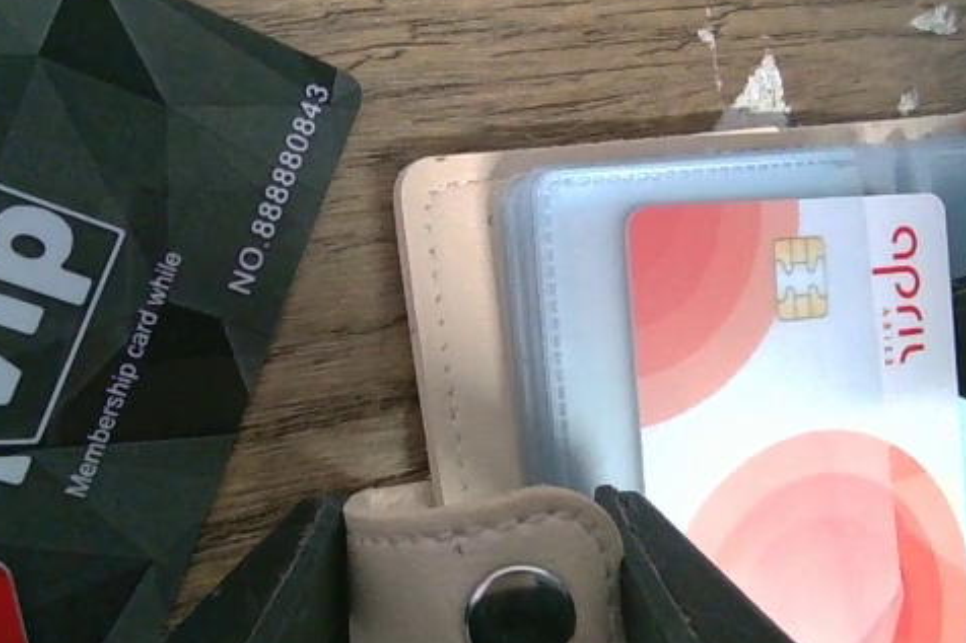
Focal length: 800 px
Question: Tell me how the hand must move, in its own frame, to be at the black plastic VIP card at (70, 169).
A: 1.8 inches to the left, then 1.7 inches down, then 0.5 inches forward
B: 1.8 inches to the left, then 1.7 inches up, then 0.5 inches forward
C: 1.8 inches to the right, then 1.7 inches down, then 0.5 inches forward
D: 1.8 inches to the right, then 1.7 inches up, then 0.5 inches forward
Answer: B

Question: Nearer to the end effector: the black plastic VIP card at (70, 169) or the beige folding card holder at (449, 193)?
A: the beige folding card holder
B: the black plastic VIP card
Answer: A

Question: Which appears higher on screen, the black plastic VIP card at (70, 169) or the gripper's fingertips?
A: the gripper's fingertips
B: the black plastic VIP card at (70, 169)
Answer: B

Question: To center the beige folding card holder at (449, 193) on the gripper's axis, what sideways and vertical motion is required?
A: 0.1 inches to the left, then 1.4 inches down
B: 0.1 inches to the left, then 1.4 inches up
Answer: B

